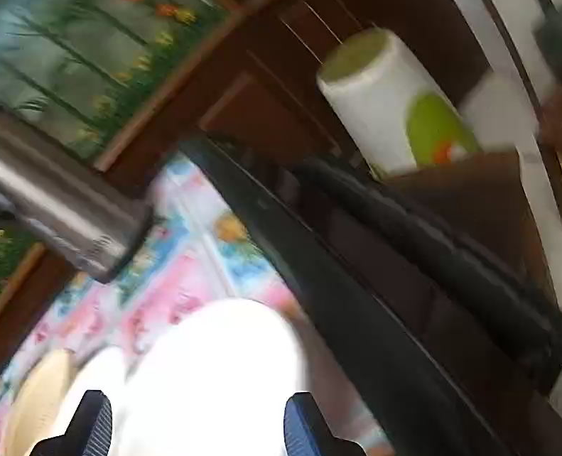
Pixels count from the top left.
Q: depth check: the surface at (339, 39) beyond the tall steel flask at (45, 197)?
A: Yes
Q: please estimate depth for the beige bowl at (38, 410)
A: Approx. 42.5cm
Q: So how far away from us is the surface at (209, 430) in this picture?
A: Approx. 25.1cm
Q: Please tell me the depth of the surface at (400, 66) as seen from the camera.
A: Approx. 106.5cm
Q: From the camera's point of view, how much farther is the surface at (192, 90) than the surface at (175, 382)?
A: Approx. 104.7cm
